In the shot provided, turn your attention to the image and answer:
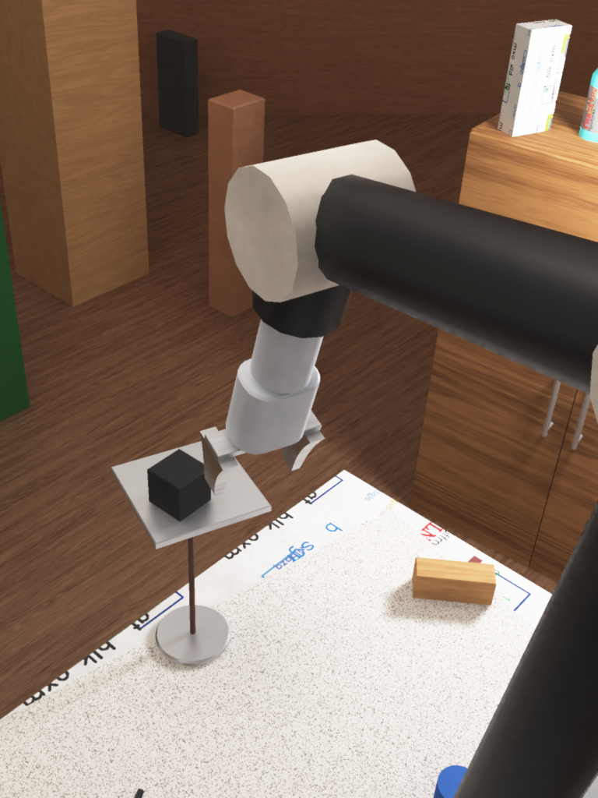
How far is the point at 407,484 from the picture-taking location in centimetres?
223.6

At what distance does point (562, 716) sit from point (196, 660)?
0.642 metres

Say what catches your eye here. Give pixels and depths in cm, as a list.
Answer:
- block (453,580): 112.4 cm

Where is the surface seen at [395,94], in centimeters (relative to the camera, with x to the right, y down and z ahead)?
(42.7, -133.8, 420.1)

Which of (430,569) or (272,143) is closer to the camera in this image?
(430,569)

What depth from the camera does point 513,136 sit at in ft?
5.393

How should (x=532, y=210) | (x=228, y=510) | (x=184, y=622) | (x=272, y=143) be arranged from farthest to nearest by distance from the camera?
(x=272, y=143)
(x=532, y=210)
(x=184, y=622)
(x=228, y=510)

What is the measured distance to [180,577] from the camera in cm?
196.6

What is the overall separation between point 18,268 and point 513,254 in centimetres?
269.3

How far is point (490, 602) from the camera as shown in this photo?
114.0 cm

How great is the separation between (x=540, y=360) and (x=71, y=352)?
2317 mm

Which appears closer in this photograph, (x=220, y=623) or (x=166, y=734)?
(x=166, y=734)

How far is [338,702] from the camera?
102.3 centimetres

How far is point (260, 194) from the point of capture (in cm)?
54.5

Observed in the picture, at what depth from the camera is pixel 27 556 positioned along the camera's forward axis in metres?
1.992

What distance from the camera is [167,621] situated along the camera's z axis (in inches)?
42.91

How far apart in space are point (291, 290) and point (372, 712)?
24.32 inches

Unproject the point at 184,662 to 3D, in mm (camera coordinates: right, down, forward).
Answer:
(-126, 288, 1047)
